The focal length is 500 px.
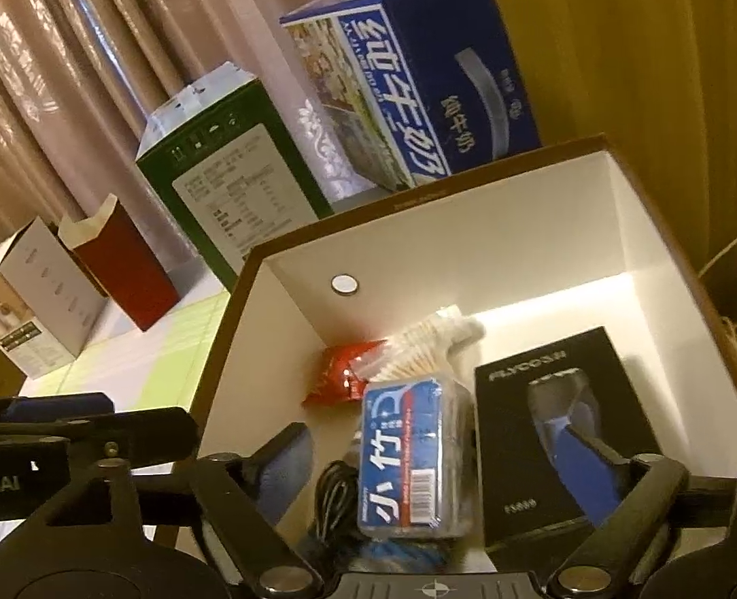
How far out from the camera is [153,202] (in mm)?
1517

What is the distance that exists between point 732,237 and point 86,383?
93.2 centimetres

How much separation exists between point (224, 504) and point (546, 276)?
0.306 metres

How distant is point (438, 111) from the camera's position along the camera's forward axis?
0.355 metres

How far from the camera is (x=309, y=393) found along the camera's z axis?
36.2 centimetres

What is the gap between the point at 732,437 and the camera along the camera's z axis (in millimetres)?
149

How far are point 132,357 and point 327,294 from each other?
13.38 inches

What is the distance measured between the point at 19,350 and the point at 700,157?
39.24 inches

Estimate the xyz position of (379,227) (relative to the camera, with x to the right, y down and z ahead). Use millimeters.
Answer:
(7, -46, 329)

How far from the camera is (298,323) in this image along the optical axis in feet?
1.239

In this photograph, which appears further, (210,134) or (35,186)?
(35,186)

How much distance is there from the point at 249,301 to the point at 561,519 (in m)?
0.230

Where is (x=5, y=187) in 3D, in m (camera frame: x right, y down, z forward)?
(-1.394, -0.422, 1.539)

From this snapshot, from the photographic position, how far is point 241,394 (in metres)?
0.290

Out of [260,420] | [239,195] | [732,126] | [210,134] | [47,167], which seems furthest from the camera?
[47,167]

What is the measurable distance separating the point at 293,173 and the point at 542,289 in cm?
23.7

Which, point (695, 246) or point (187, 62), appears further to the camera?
point (187, 62)

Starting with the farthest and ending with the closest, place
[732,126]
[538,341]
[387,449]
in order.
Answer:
1. [732,126]
2. [538,341]
3. [387,449]

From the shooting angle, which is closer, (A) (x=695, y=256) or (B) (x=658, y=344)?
(B) (x=658, y=344)

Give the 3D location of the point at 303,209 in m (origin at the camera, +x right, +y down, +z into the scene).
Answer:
(-0.061, -0.082, 0.463)

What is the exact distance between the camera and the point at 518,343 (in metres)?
0.337

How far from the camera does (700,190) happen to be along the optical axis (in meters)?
0.568

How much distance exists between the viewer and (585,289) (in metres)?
0.340
